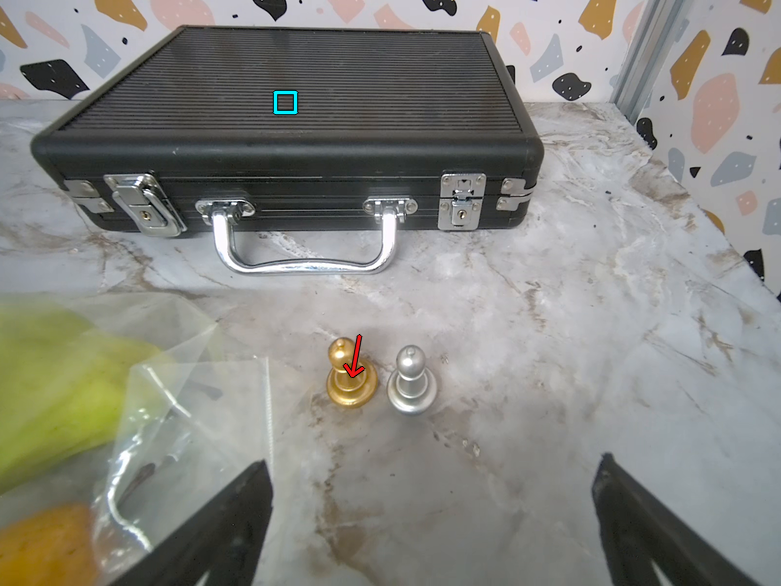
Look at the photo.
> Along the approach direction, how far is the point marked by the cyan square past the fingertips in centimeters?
17.5 centimeters
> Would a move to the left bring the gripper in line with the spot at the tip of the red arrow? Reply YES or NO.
YES
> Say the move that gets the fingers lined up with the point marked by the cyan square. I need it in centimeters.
left 9.7 centimeters, up 9.5 centimeters
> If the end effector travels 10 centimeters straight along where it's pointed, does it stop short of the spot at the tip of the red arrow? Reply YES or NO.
NO
